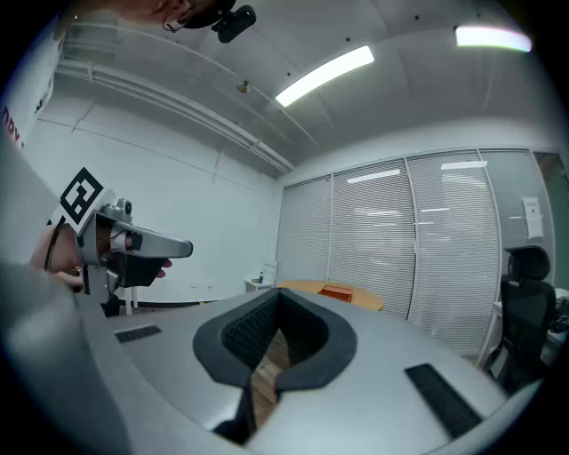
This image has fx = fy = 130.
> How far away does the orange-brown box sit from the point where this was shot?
I'd estimate 1.0 m.
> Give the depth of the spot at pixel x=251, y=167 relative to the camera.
Looks like 2.6 m.
